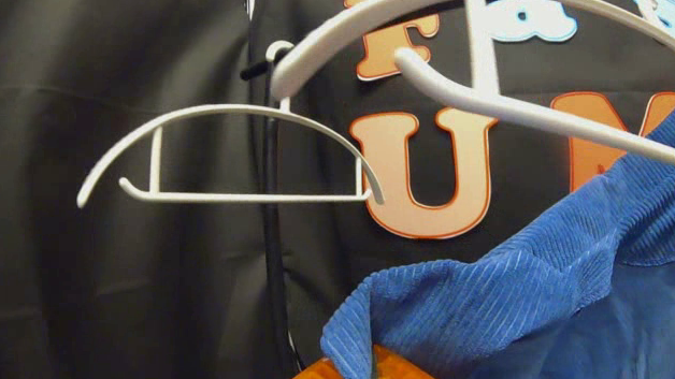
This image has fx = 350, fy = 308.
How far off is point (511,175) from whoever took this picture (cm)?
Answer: Estimated at 60.7 cm.
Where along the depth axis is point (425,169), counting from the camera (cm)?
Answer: It's about 67.6 cm away.
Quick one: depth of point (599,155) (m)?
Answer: The camera is 0.523 m from point (599,155).
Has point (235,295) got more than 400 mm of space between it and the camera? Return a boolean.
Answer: true
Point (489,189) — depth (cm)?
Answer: It's 62.5 cm away.
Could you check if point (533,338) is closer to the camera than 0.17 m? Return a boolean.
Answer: true
